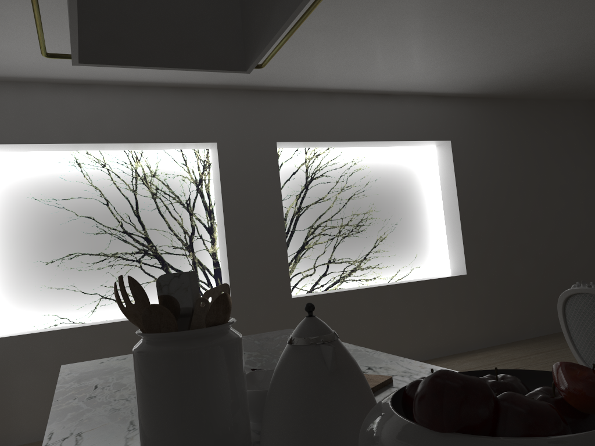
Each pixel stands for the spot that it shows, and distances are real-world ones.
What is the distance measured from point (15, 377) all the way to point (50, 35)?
2133 millimetres

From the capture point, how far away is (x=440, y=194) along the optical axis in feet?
17.2

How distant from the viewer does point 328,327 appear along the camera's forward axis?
0.70 meters

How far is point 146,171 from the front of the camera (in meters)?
4.15

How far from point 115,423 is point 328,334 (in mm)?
604

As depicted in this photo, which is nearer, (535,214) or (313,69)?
(313,69)

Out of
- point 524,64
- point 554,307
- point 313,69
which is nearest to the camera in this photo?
point 313,69

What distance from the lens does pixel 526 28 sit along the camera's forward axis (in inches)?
135

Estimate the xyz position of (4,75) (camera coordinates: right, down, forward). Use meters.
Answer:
(-1.91, -0.96, 3.35)

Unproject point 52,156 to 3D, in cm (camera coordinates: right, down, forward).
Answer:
(-185, -50, 389)

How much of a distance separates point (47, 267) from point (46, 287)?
15 centimetres

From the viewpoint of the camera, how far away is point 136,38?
1.16 m

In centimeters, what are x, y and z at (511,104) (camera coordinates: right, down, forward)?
(215, -120, 518)

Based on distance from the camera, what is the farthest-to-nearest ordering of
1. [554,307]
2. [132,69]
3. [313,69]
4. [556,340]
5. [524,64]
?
[554,307]
[556,340]
[524,64]
[313,69]
[132,69]

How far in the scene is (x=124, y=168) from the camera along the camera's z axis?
13.4 feet

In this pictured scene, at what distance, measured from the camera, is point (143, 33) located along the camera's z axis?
3.84 feet

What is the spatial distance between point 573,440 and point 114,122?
148 inches

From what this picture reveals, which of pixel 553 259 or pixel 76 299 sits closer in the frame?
pixel 76 299

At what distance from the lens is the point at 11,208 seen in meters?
3.76

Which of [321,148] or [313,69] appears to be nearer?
[313,69]

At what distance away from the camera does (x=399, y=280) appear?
16.3 feet

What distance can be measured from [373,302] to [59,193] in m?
2.65

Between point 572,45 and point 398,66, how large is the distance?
4.22 ft
